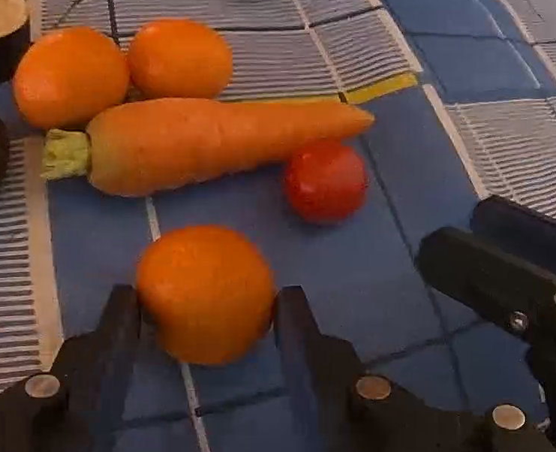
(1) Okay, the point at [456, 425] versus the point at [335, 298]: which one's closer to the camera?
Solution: the point at [456, 425]
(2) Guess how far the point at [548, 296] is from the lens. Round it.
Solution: 0.10 metres
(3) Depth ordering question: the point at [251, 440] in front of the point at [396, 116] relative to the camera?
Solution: yes
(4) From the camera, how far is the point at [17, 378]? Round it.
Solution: 0.11 metres
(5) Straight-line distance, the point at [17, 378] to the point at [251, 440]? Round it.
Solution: 0.07 metres
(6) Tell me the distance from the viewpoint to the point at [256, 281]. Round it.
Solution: 0.12 metres
